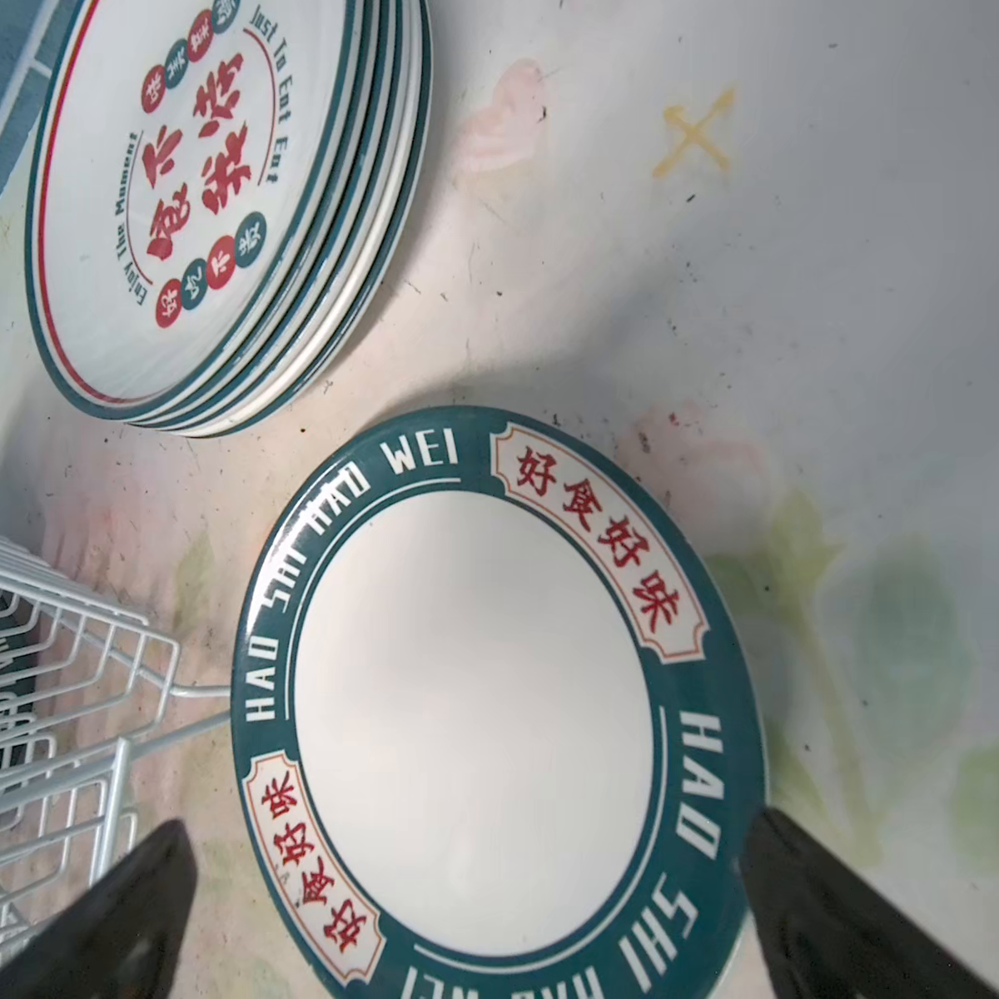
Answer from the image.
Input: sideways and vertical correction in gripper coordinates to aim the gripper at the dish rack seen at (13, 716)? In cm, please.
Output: left: 26.2 cm; down: 15.6 cm
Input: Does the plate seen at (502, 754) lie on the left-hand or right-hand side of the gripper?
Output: right
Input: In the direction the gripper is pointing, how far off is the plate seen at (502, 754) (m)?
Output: approximately 0.054 m
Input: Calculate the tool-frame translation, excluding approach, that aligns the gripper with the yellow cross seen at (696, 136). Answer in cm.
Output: right: 6.7 cm; up: 10.7 cm
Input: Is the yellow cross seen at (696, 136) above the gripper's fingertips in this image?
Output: yes
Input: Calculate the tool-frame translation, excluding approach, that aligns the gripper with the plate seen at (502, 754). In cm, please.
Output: right: 1.3 cm; down: 3.9 cm
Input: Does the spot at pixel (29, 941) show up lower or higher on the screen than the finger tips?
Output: lower
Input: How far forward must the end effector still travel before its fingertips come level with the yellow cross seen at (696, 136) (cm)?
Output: approximately 12.3 cm
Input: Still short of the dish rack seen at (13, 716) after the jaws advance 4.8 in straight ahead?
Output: yes
